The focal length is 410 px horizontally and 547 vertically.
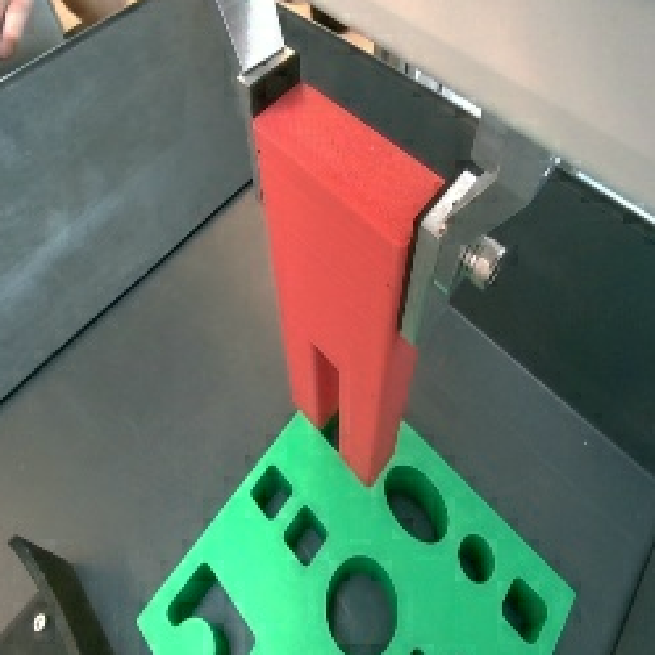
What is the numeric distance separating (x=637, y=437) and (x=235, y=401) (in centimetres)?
37.9

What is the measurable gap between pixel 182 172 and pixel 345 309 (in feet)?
1.412

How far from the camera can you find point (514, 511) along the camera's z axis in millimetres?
369

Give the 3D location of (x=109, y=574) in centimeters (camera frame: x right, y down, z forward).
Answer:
(-19.1, 16.2, 35.2)

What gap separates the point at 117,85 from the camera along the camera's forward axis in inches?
17.79

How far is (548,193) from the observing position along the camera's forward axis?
337 millimetres

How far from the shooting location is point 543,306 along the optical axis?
38.4 centimetres

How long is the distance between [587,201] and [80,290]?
0.500 m

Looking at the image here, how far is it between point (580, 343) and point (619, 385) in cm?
4.2

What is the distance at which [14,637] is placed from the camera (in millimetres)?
330

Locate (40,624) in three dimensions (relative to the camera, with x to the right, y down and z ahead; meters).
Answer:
(-0.235, 0.183, 0.330)

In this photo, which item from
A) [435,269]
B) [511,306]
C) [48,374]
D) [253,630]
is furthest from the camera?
[48,374]

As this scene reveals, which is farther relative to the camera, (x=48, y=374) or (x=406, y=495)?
(x=48, y=374)

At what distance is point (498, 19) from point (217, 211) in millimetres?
506

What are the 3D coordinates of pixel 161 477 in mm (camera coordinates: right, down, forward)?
(-158, 107, 387)

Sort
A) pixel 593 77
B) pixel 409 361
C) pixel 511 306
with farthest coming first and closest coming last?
pixel 511 306
pixel 409 361
pixel 593 77

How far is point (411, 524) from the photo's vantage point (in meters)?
0.362

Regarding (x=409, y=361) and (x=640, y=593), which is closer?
(x=409, y=361)

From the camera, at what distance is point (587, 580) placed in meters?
0.343

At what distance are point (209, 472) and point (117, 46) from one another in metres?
0.357

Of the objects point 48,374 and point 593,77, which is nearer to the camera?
point 593,77

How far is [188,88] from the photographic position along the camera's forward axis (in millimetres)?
503

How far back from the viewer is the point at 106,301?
0.467 metres
